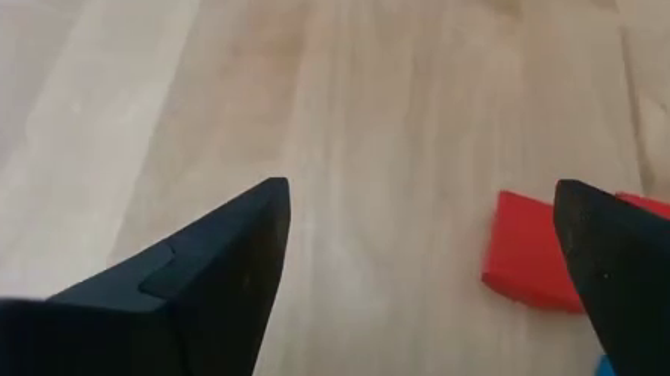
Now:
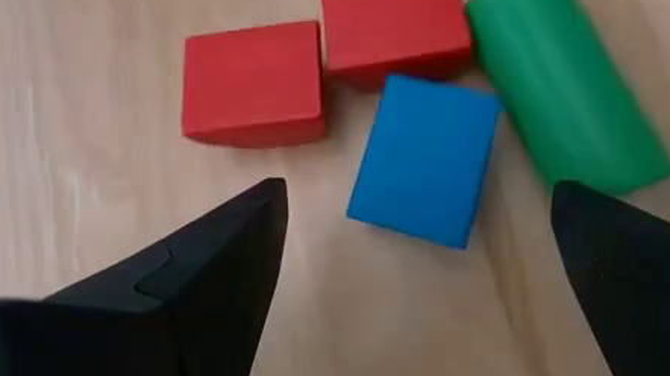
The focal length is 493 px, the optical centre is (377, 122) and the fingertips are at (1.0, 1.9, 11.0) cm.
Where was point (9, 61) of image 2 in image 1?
[308, 124]
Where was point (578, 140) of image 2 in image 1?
out of view
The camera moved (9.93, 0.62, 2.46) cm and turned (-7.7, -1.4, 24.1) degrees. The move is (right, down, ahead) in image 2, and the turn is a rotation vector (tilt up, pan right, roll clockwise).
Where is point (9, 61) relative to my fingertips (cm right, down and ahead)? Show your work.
Same point in image 1: (308, 124)
Lens distortion: small
With the camera's turn undone = (308, 124) rotated by (7.7, 1.4, -24.1) degrees = (313, 85)
Shift in x = 313 − 9 = 304 px
Pixels from centre = 313 − 377 = -64 px
Depth = (focal length × move right − pixels from centre × move ahead) / shift = (493 × 9.93 − (-64) × 2.46) / 304 = (4895.49 − (-157.44)) / 304 = 5052.93 / 304 = 16.6 cm
Right of the camera ≈ -12.6 cm
Down from the camera ≈ -2.1 cm
Offset = (right, down, depth) − fingertips = (-12.6, -2.1, 16.6) − (1.0, 1.9, 11.0) = (-13.6, -4.0, 5.6) cm
Between the fingers? no
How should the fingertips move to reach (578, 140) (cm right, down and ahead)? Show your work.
Same point in image 1: out of view, so can't triangulate
Depth by eye ≈ 11.1 cm
Right of the camera = (x − centre x) × depth / focal length = (578 − 377) × 11.1 / 493 = 4.5 cm
Down from the camera = (y − centre y) × depth / focal length = (140 − 122) × 11.1 / 493 = 0.4 cm
Offset = (right, down, depth) − fingertips = (4.5, 0.4, 11.1) − (1.0, 1.9, 11.0) = (3.5, -1.5, 0.1) cm
Between the fingers? maybe
